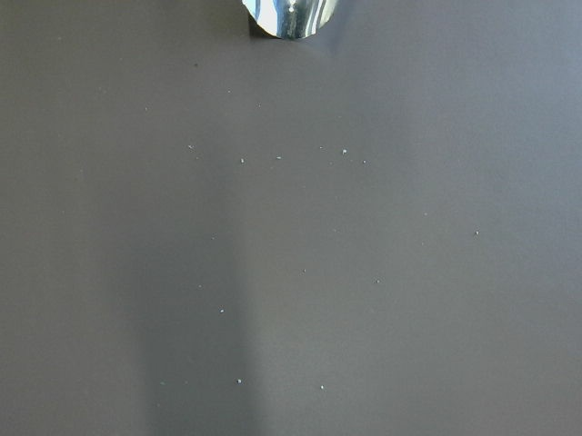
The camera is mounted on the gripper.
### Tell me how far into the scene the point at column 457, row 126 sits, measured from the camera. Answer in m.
0.328

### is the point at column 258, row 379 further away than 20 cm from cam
yes

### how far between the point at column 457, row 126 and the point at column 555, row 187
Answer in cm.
9.0

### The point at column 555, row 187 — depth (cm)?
32.8

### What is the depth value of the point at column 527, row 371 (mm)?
333

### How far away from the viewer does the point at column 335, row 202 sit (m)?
0.333

